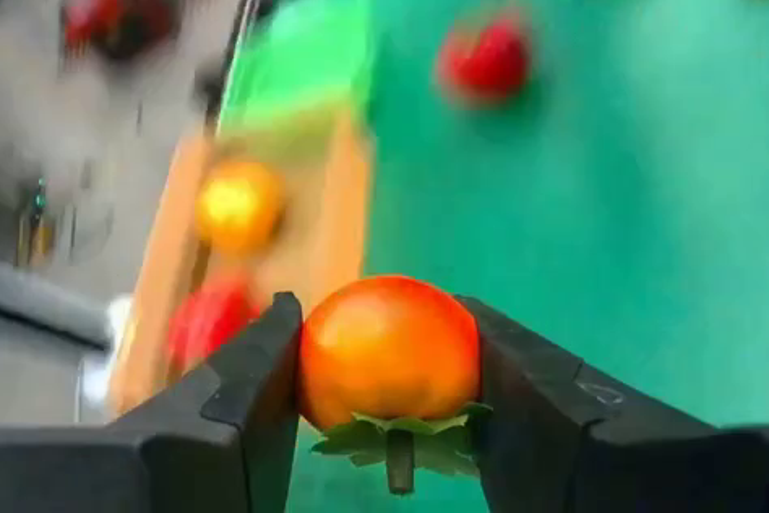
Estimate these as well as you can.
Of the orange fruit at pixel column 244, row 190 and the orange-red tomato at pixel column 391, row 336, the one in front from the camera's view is the orange-red tomato.
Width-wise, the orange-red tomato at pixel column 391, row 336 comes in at 0.03m.
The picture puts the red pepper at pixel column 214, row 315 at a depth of 0.38m.
